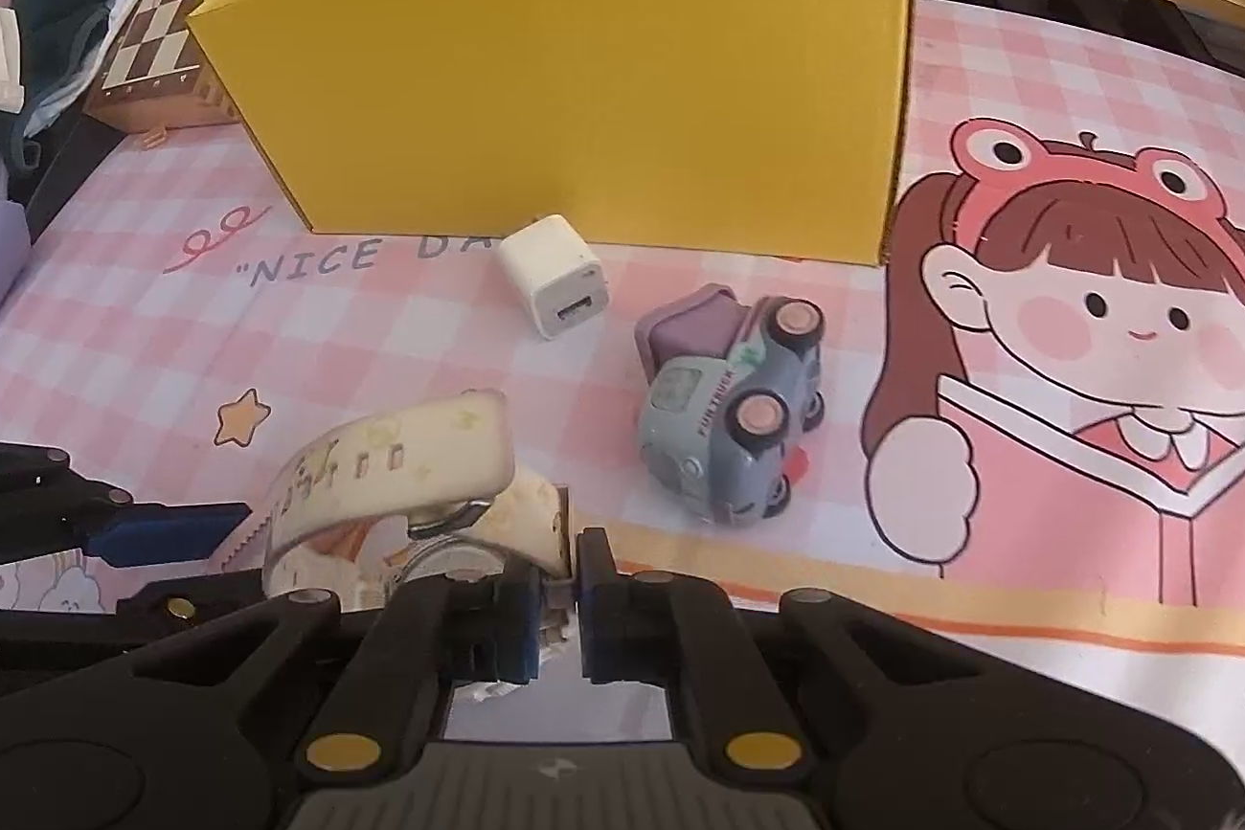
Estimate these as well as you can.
Tell me if the charger is wider than 1 cm.
a: Yes
b: No
a

What's the distance to the charger from the camera position?
a: 12 cm
b: 22 cm
b

Estimate the camera's range to the box at pixel 462,51.
a: 13 cm
b: 20 cm
b

